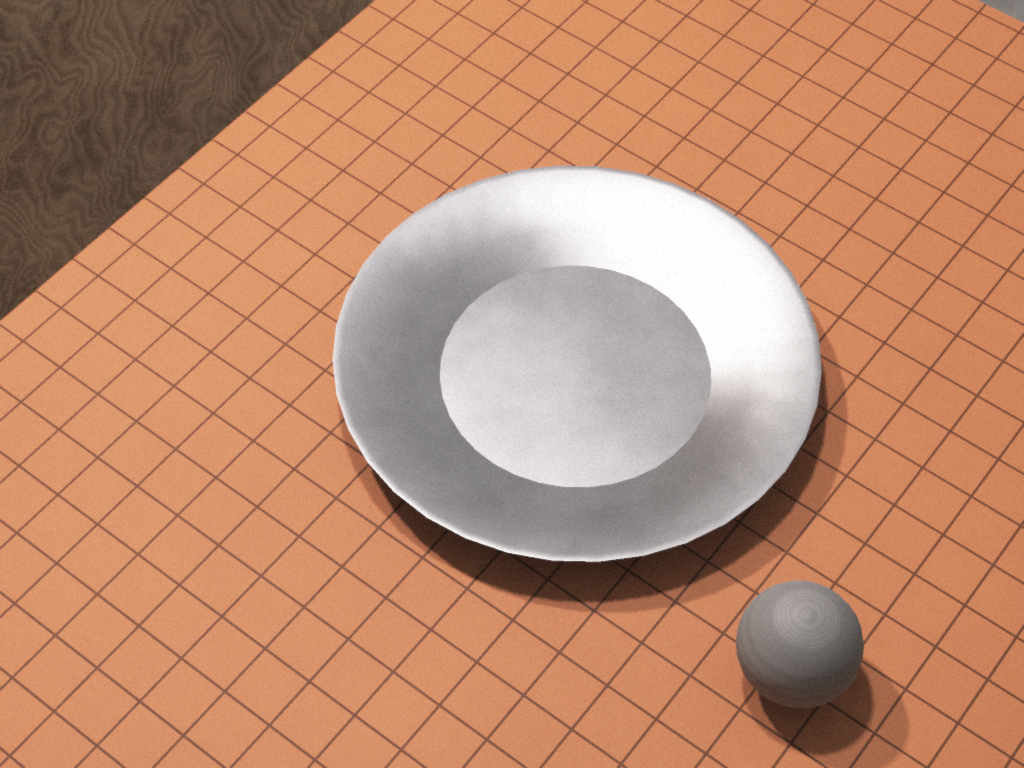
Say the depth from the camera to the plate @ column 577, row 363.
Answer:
Its depth is about 27.5 inches.
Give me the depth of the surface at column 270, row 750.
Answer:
That's 24.0 inches.
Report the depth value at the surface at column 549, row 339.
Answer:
It's 27.7 inches away.
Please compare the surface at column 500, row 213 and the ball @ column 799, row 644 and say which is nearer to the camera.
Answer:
The ball @ column 799, row 644 is closer to the camera.
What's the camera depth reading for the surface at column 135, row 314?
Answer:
The depth is 28.2 inches.
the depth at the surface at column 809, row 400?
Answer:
Approximately 26.4 inches.
